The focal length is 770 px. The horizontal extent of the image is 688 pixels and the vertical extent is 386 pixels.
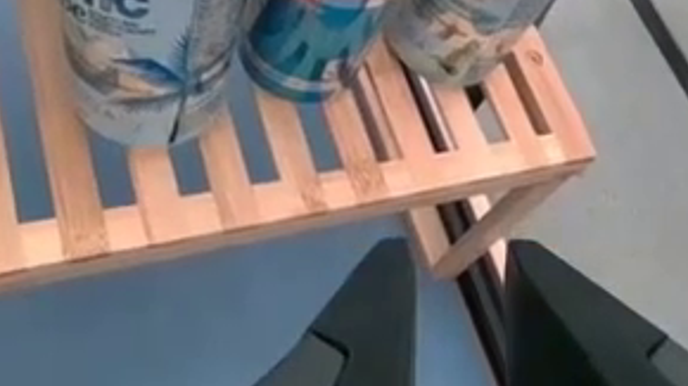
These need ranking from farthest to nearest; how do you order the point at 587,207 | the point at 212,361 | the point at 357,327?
the point at 587,207, the point at 212,361, the point at 357,327

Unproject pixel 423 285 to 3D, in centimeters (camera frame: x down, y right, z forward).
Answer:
(5.8, 5.2, 48.8)

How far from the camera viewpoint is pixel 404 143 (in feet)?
1.064

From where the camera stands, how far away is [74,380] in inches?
16.01

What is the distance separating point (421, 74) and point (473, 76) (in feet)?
0.077

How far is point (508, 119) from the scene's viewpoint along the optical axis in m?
0.344

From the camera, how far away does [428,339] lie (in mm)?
473

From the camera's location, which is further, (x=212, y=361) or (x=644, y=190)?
(x=644, y=190)

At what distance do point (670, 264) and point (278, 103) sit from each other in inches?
59.10

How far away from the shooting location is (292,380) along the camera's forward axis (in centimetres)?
6.6

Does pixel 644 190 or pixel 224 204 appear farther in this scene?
pixel 644 190

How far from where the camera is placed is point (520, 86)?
0.362m

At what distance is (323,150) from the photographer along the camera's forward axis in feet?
1.054

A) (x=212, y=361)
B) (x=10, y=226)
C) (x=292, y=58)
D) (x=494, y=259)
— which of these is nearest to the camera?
(x=10, y=226)

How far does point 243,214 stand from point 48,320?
182mm

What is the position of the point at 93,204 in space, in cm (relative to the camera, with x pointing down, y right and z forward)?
(0.4, -8.7, 27.5)

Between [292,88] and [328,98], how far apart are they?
0.054 ft

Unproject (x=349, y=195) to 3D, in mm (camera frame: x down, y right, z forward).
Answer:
(1, 3, 306)

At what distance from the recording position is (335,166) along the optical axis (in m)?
0.320

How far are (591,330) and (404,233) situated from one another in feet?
1.405

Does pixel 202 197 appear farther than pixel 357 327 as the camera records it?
Yes

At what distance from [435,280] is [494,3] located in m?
0.241

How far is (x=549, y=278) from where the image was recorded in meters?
0.089
